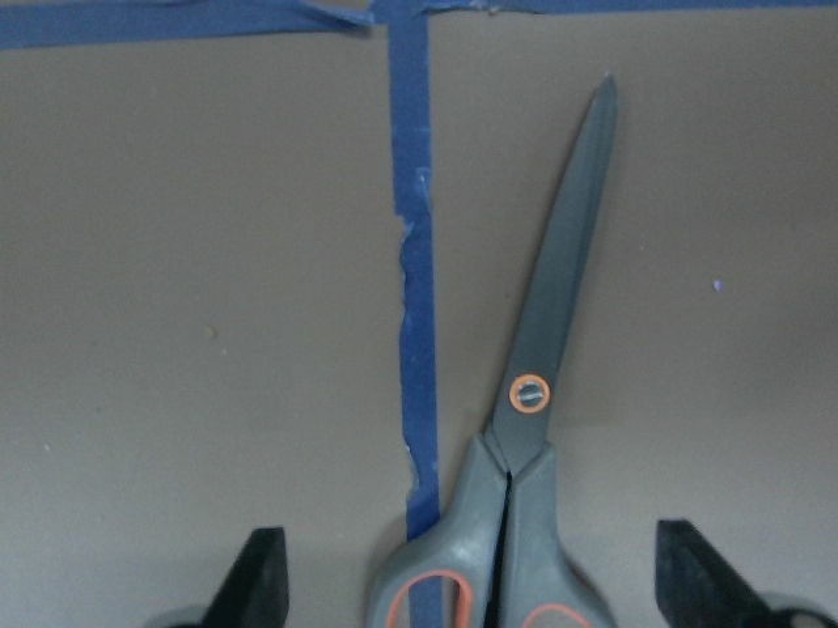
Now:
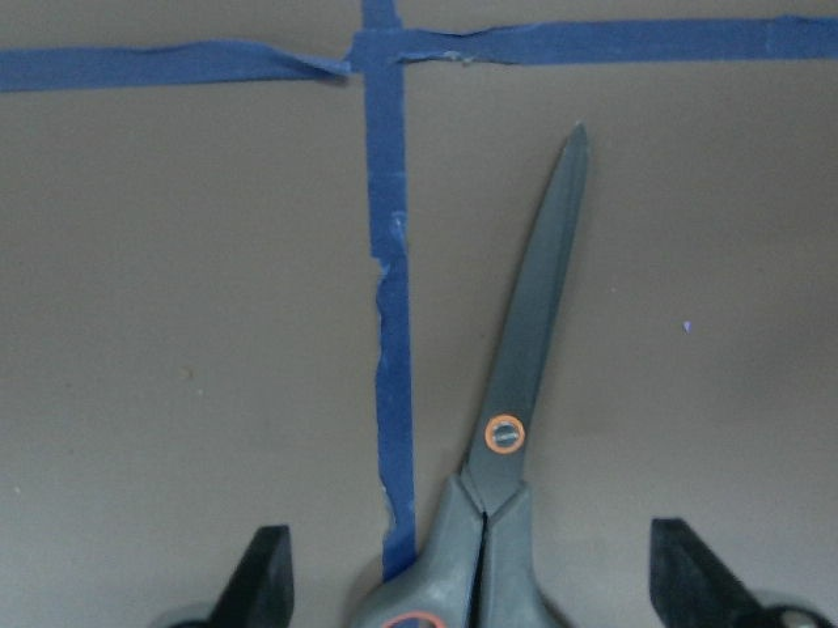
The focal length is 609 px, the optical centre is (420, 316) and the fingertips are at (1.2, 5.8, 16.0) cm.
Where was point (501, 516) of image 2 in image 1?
[525, 476]
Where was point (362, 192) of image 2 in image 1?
[385, 148]
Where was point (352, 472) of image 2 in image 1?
[375, 432]
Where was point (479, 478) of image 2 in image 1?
[504, 437]
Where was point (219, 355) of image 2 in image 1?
[242, 313]
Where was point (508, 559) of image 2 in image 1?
[532, 519]
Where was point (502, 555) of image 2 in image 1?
[525, 515]
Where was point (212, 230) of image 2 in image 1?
[235, 188]
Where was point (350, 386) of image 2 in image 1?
[373, 345]
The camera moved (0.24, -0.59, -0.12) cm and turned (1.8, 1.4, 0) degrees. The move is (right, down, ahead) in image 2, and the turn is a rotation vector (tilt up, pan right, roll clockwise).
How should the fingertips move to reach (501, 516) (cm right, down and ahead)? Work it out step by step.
Match in image 1: (525, 476)
Lens distortion: small
Without the rotation = (525, 476) rotated by (-1.8, -1.4, 0) degrees = (511, 496)
Parallax in y = 496 − 516 = -20 px
Pixels from centre = 496 − 316 = 180 px
Depth = (focal length × move down − pixels from centre × move ahead) / parallax = (609 × (-0.59) − 180 × (-0.12)) / (-20) = (-359.31 − (-21.6)) / (-20) = -337.71 / (-20) = 16.9 cm
Right of the camera = (x − centre x) × depth / focal length = (501 − 420) × 16.9 / 609 = 2.2 cm
Down from the camera = (y − centre y) × depth / focal length = (516 − 316) × 16.9 / 609 = 5.6 cm
Offset = (right, down, depth) − fingertips = (2.2, 5.6, 16.9) − (1.2, 5.8, 16.0) = (1.0, -0.2, 0.9) cm
Between the fingers? maybe
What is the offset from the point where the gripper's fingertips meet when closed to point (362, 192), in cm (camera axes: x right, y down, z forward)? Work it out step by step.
Match in image 1: (385, 148)
Lens distortion: small
Without the rotation = (385, 148) rotated by (-1.8, -1.4, 0) degrees = (370, 168)
Parallax in y = 168 − 192 = -24 px
Pixels from centre = 168 − 316 = -148 px
Depth = (focal length × move down − pixels from centre × move ahead) / parallax = (609 × (-0.59) − (-148) × (-0.12)) / (-24) = (-359.31 − 17.76) / (-24) = -377.07 / (-24) = 15.7 cm
Right of the camera = (x − centre x) × depth / focal length = (362 − 420) × 15.7 / 609 = -1.5 cm
Down from the camera = (y − centre y) × depth / focal length = (192 − 316) × 15.7 / 609 = -3.2 cm
Offset = (right, down, depth) − fingertips = (-1.5, -3.2, 15.7) − (1.2, 5.8, 16.0) = (-2.7, -9.0, -0.3) cm
Between the fingers? no
